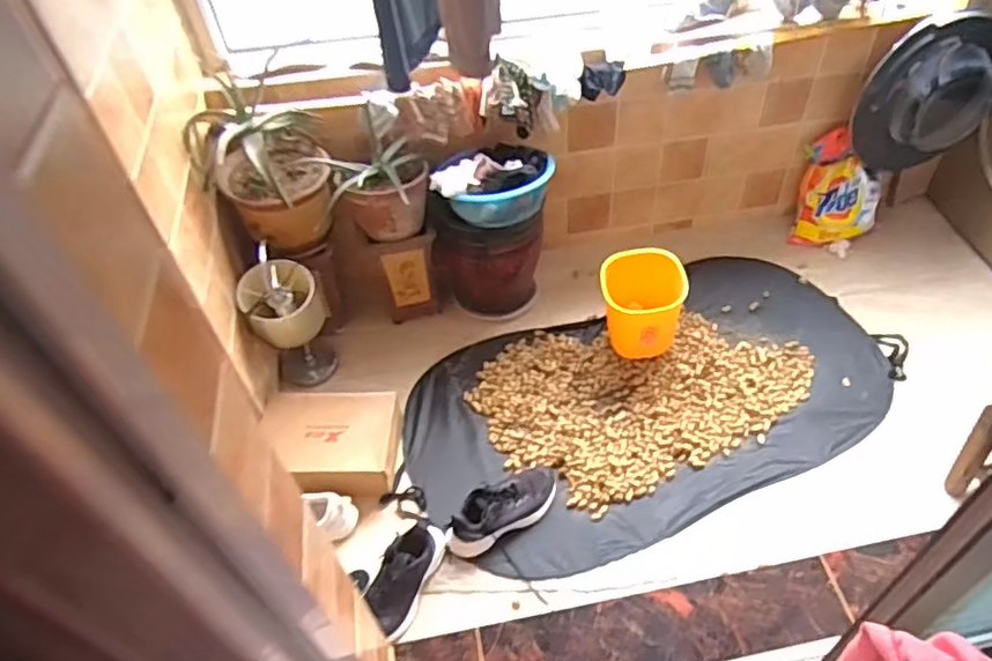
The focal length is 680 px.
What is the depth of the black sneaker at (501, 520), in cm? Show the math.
Opposite edges: (447, 540), (556, 476)
Physical span across the view ≈ 29.6 cm
Span in pixels = sqrt((556 - 447)^2 + (540 - 476)^2) = 126 px
Distance from the camera = focal length * physical span / span in pixels = 680 * 29.6 / 126 = 159.7 cm
